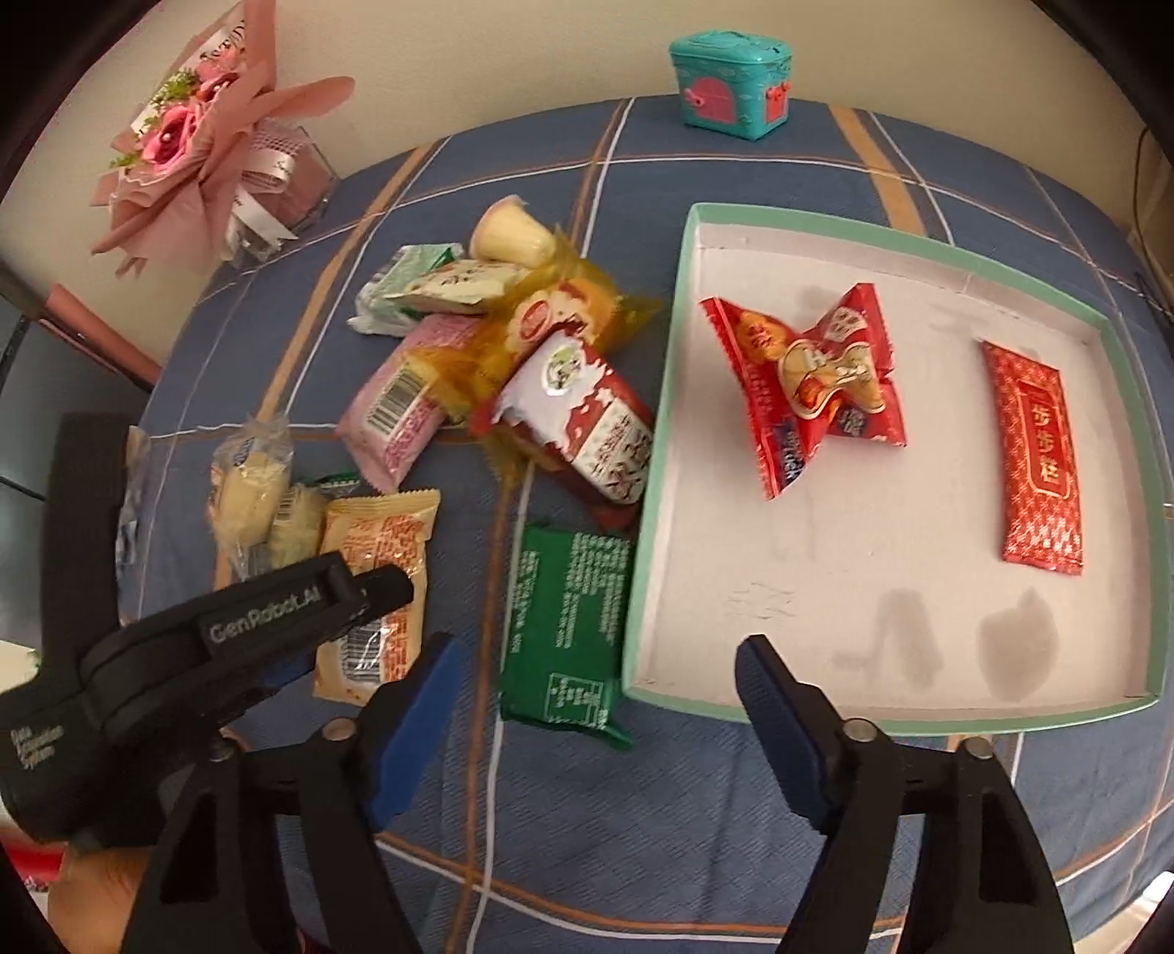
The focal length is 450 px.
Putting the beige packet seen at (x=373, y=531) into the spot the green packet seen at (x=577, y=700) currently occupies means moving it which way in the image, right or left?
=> Right
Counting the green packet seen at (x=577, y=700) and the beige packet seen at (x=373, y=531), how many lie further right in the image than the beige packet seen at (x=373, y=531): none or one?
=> One
